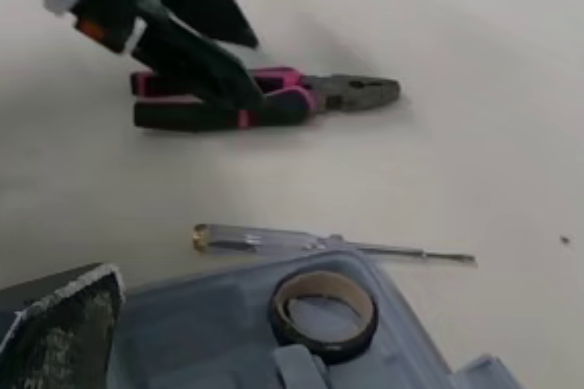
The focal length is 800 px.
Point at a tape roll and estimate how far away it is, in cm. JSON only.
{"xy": [336, 286], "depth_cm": 33.3}
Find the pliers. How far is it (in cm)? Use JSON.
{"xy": [300, 96], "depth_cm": 43.5}
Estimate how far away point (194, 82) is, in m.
0.42
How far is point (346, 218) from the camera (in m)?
0.39
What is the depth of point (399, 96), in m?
0.48
